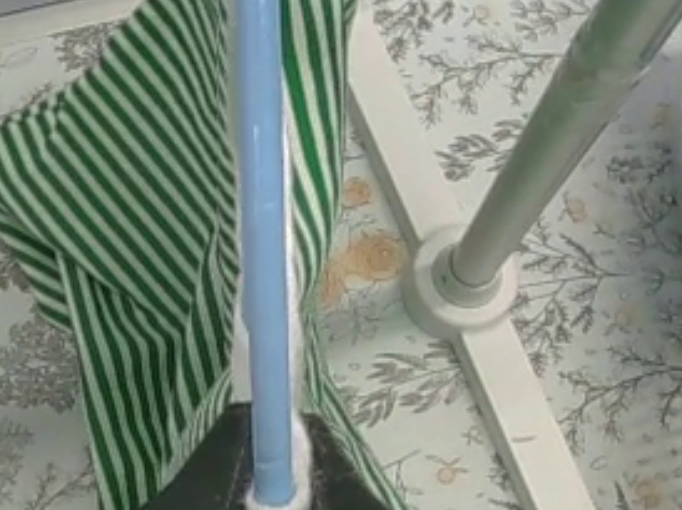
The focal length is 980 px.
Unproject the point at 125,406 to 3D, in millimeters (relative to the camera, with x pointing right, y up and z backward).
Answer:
(-103, -73, -460)

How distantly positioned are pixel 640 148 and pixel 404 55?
0.487ft

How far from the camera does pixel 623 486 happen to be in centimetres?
51.3

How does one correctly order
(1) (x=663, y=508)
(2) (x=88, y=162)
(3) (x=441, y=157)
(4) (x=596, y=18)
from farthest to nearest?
(3) (x=441, y=157) → (1) (x=663, y=508) → (2) (x=88, y=162) → (4) (x=596, y=18)

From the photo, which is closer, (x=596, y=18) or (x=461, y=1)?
(x=596, y=18)

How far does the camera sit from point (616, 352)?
1.766ft

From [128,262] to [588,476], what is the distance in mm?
262

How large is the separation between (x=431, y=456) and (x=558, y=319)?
106mm

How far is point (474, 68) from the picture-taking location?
0.588m

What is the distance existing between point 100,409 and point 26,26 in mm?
239

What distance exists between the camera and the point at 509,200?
38.9 centimetres

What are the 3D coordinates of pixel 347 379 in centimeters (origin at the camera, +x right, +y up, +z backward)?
(0.3, -6.5, -51.1)

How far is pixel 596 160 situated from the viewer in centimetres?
57.8

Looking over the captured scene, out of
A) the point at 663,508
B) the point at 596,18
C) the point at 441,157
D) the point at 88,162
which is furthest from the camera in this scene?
the point at 441,157

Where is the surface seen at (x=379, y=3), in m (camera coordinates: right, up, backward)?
(0.022, 0.149, -0.594)

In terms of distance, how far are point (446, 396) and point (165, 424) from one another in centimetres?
15.2

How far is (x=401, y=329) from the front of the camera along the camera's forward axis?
0.525 m

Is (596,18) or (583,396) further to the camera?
(583,396)

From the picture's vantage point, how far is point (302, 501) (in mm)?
111

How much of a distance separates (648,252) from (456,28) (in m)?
0.173

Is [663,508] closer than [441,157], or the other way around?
[663,508]

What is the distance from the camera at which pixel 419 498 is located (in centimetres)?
49.6

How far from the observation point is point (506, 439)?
0.493 m
